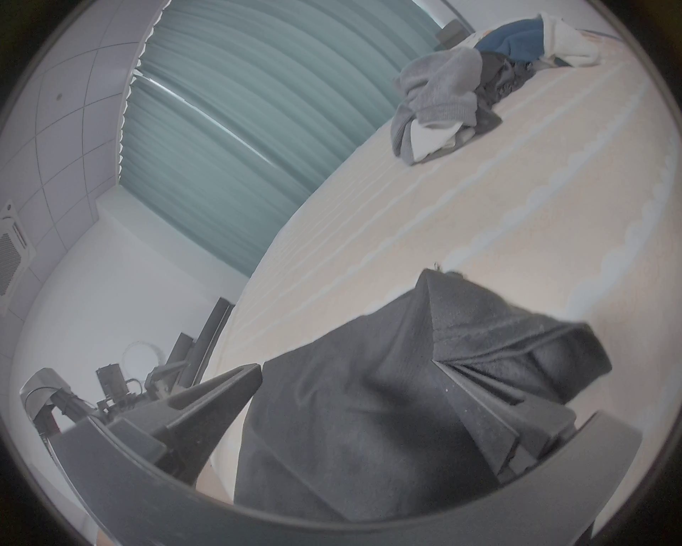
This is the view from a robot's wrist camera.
[request] The spot at <287, 170>: less than 2 metres from camera? Yes or no?
[reply] yes
[request] From the camera, how far is the spot at <205, 394>?
[reply] approximately 0.052 metres
[request] How far apart are the spot at <267, 198> and the spot at <311, 268> in real space, point to point?
[reply] approximately 1.593 metres
[request] Please determine how far apart the spot at <287, 170> and the spot at <466, 134> are.
[reply] approximately 1.560 metres
[request] What is the depth separation between the spot at <362, 313> and the spot at <311, 268>, the farther of the two?
[reply] approximately 0.189 metres
[request] How far is the spot at <466, 134> from where the picture was taken?
[reply] approximately 0.181 metres
[request] what depth is the spot at <361, 105> at
[reply] approximately 1.025 metres
